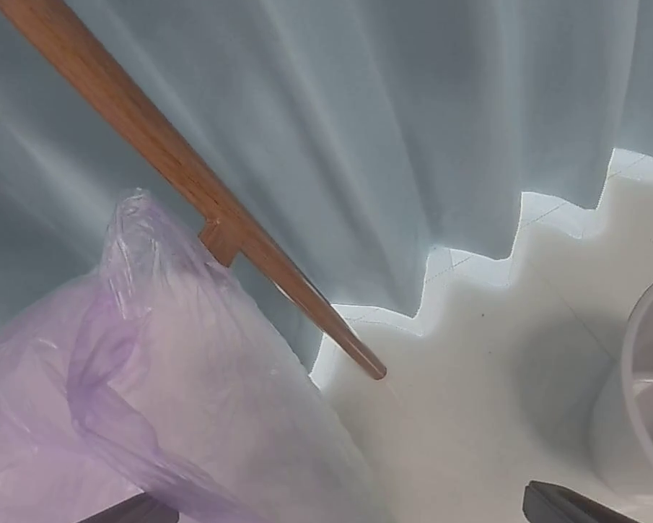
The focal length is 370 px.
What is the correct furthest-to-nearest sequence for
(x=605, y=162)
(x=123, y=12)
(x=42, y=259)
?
(x=605, y=162), (x=42, y=259), (x=123, y=12)

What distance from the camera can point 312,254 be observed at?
1.749 ft

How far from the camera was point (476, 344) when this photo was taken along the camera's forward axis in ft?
1.767

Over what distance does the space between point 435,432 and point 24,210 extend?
571 millimetres

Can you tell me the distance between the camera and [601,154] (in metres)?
0.478

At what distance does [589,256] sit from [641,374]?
0.220m

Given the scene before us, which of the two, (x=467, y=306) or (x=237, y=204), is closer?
(x=237, y=204)

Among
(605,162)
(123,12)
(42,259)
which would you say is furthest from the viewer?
(605,162)

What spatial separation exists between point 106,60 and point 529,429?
0.581 m

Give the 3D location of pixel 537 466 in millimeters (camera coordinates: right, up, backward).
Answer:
(280, -265, -402)

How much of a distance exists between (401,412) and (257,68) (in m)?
0.479

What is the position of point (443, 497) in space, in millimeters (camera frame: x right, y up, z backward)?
(157, -315, -428)

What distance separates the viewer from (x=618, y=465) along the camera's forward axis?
273 millimetres

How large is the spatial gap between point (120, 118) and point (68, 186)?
4.69 inches

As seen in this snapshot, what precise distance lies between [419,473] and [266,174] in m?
0.441

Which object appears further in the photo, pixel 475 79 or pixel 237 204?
pixel 475 79

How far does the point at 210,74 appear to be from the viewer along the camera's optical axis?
32.3 cm

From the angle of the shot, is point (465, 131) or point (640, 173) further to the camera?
point (640, 173)

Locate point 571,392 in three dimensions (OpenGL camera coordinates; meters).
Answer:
(0.343, -0.176, -0.438)

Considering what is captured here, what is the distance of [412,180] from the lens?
51.3 centimetres

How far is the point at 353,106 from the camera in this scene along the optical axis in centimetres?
35.2

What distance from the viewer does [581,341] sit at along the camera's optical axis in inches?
18.61

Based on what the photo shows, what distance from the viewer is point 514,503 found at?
388 millimetres
